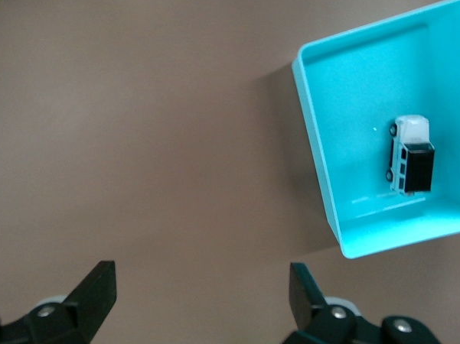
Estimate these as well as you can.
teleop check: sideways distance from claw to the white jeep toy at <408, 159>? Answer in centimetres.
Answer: Right: 30.2 cm
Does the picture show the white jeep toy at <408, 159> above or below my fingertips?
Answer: Above
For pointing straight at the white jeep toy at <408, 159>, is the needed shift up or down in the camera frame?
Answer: Up
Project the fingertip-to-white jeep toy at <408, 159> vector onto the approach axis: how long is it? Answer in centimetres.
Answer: 30.1 cm
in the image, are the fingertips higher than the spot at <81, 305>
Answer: Yes
